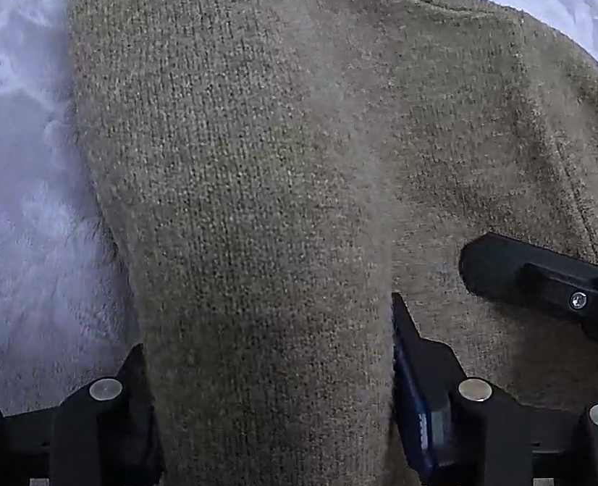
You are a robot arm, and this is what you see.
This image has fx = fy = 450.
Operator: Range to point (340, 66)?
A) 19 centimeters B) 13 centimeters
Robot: B)
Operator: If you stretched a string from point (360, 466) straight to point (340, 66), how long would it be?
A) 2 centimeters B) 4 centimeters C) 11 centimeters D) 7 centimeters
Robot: C)
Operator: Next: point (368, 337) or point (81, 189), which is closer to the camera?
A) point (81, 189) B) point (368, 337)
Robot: B)
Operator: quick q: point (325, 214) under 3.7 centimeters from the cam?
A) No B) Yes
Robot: A)
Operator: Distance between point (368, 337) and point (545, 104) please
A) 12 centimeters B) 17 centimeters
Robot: A)
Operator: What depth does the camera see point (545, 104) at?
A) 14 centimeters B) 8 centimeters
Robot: A)
